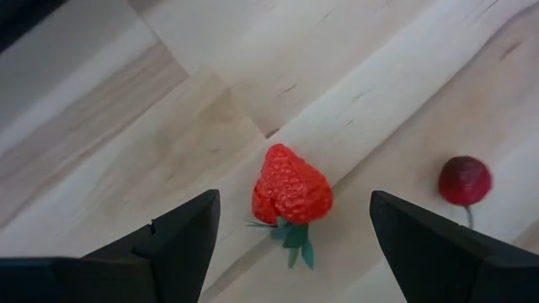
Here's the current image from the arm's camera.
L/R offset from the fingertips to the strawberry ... left by 0.3 centimetres
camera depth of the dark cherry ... 12.8 centimetres
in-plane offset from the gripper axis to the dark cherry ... right by 8.0 centimetres, up by 0.0 centimetres
